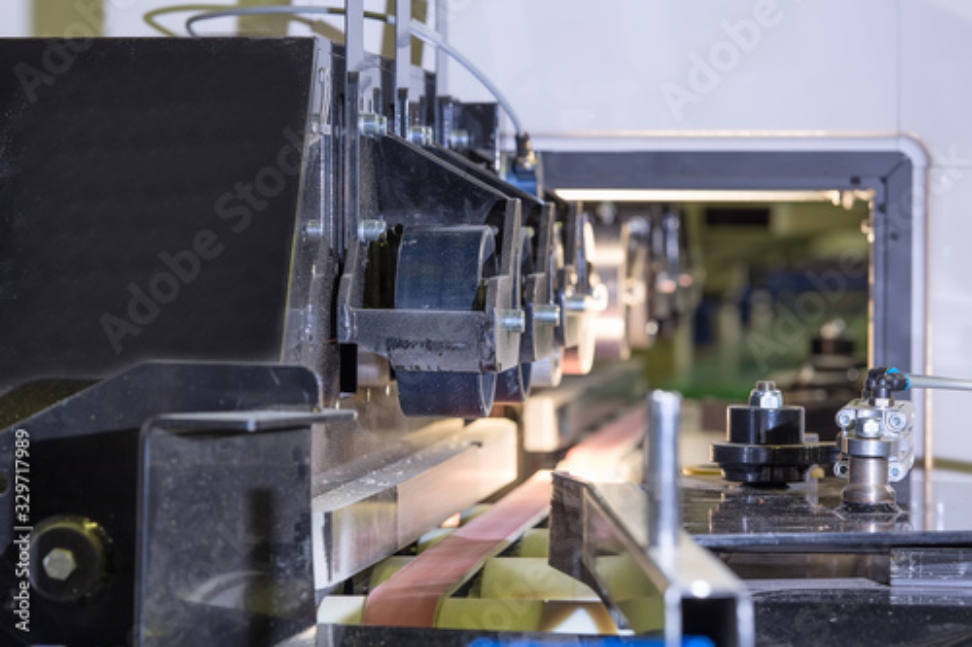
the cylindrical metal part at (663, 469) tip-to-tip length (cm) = 8.2
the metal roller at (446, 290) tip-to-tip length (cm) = 12.7
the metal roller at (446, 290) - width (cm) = 5.8
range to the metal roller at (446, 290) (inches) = 47.9
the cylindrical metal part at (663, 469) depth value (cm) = 93.9
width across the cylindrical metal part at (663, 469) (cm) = 1.6
